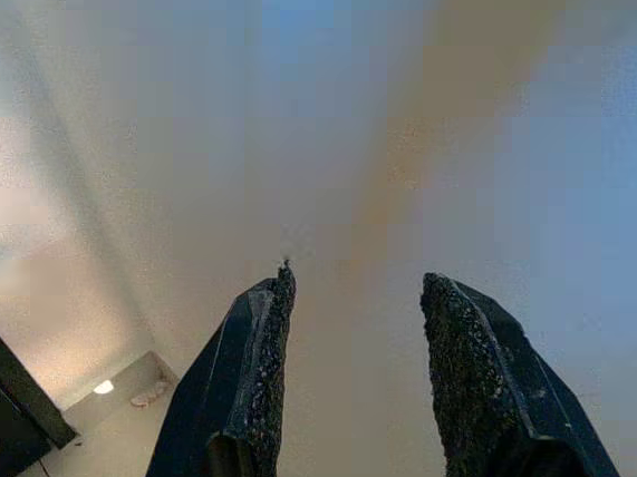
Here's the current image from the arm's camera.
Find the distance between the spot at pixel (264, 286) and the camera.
97 millimeters
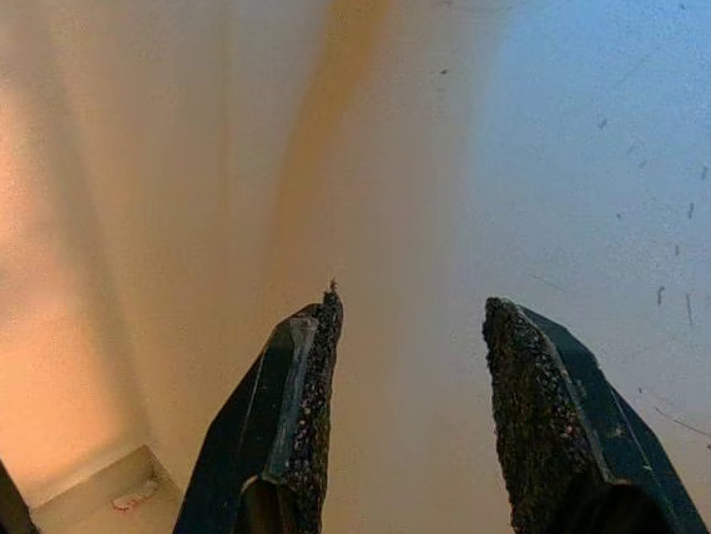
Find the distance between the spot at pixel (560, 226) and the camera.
190 millimeters
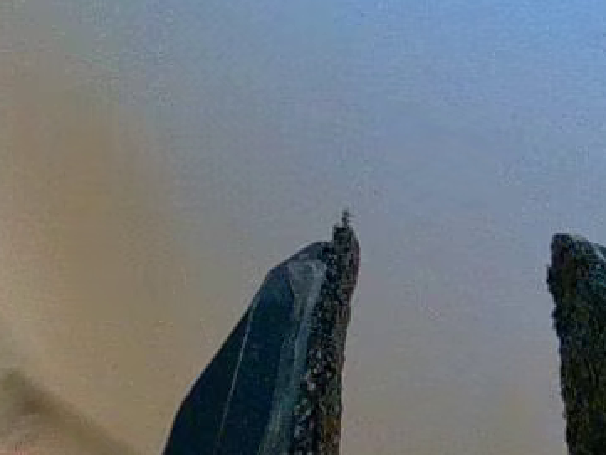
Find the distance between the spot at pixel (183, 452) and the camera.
73 millimeters
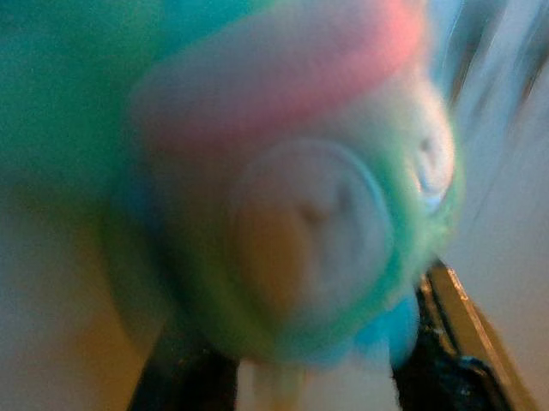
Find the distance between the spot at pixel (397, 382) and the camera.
73 millimeters
